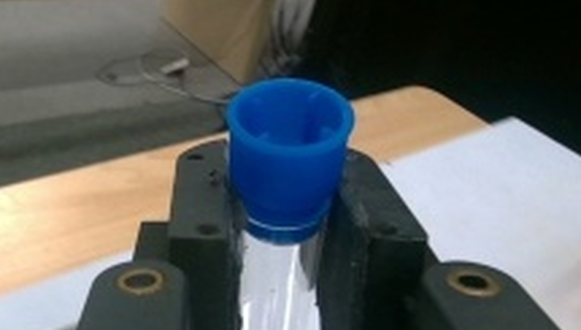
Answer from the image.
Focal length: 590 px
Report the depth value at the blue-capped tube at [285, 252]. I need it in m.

0.09

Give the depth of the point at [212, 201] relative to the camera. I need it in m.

0.09

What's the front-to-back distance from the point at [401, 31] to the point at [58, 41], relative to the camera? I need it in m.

0.48

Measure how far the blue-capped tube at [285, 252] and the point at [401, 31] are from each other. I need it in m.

1.43

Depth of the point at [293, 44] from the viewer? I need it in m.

1.90

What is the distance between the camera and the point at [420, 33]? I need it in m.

1.43

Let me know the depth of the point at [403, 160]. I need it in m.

0.48

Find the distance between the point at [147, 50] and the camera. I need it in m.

2.05

